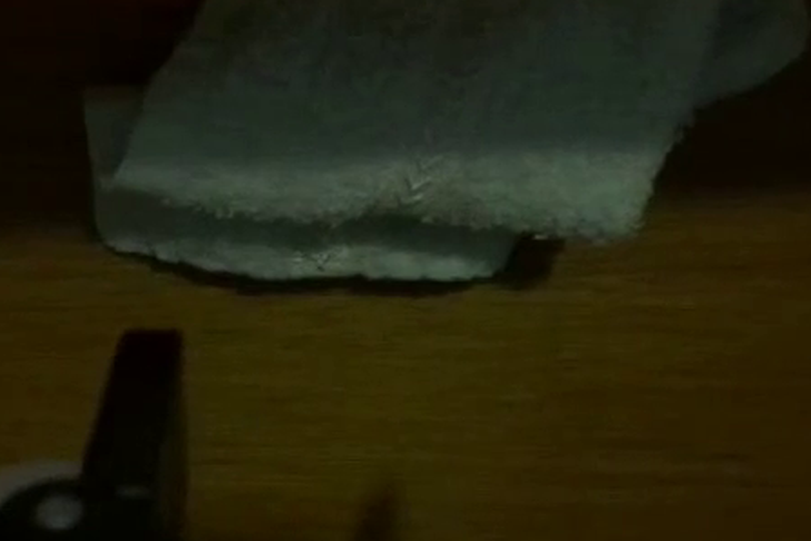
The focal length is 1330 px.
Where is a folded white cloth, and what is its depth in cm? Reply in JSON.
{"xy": [418, 104], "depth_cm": 32.2}
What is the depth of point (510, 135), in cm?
32.1
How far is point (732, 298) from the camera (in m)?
0.392
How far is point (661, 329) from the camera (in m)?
0.395
